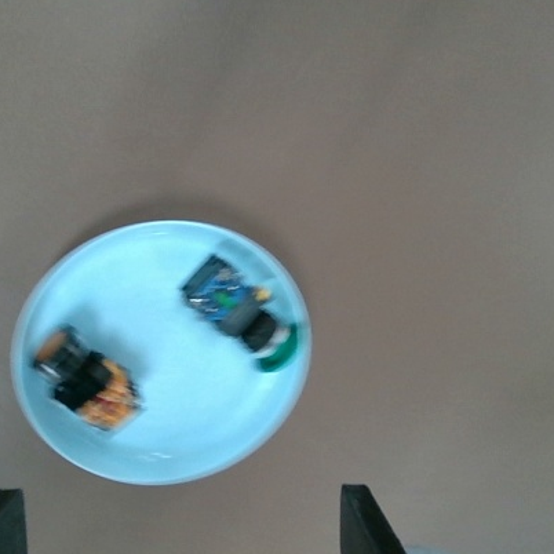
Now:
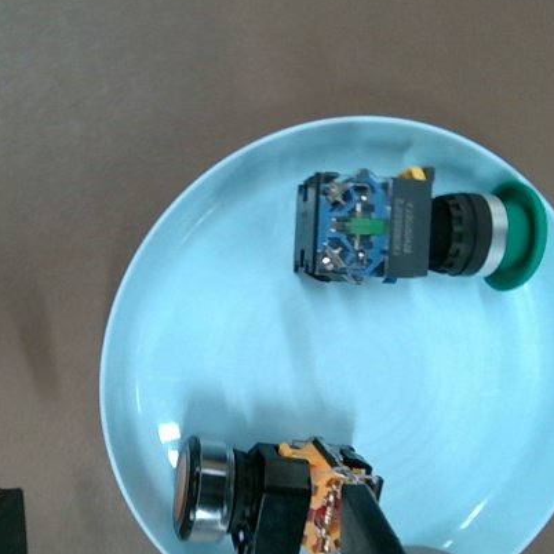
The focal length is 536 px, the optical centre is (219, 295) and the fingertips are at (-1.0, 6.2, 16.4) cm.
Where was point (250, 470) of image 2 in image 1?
[85, 360]
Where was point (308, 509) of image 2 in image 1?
[95, 394]
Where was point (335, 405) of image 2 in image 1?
[147, 361]
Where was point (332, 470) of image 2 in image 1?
[124, 388]
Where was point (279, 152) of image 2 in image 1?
[215, 234]
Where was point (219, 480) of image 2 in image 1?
[69, 355]
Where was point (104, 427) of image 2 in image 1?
[35, 294]
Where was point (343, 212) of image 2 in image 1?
[220, 287]
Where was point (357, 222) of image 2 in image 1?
[223, 295]
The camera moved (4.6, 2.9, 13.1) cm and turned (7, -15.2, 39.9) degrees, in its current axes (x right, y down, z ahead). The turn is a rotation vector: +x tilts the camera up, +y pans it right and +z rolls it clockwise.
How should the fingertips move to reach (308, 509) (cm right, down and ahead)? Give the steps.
Match in image 1: (95, 394)
Lens distortion: small
With the camera's turn undone = (95, 394) rotated by (-7, 15.2, -39.9) degrees = (344, 468)
Shift in y = 468 - 509 = -41 px
Pixels from centre = 468 - 295 = 173 px
Depth = (focal length * move down - pixels from centre * move ahead) / shift = (536 * 2.9 - 173 * 13.1) / (-41) = (1554.4 - 2266.3) / (-41) = -711.9 / (-41) = 17.4 cm
Right of the camera = (x - centre x) * depth / focal length = (308 - 219) * 17.4 / 536 = 2.9 cm
Down from the camera = (y - centre y) * depth / focal length = (509 - 295) * 17.4 / 536 = 6.9 cm
Offset = (right, down, depth) - fingertips = (2.9, 6.9, 17.4) - (-1.0, 6.2, 16.4) = (3.9, 0.7, 1.0) cm
Between the fingers? maybe
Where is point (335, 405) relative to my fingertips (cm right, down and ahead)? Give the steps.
Match in image 1: (147, 361)
Lens distortion: small
With the camera's turn undone = (147, 361) rotated by (-7, 15.2, -39.9) degrees = (363, 408)
Shift in x = 363 - 335 = 28 px
Pixels from centre = 363 - 219 = 144 px
Depth = (focal length * move right - pixels from centre * move ahead) / shift = (536 * 4.6 - 144 * 13.1) / 28 = (2465.6 - 1886.4) / 28 = 579.2 / 28 = 20.7 cm
Right of the camera = (x - centre x) * depth / focal length = (335 - 219) * 20.7 / 536 = 4.5 cm
Down from the camera = (y - centre y) * depth / focal length = (405 - 295) * 20.7 / 536 = 4.2 cm
Offset = (right, down, depth) - fingertips = (4.5, 4.2, 20.7) - (-1.0, 6.2, 16.4) = (5.5, -2.0, 4.3) cm
Between the fingers? no
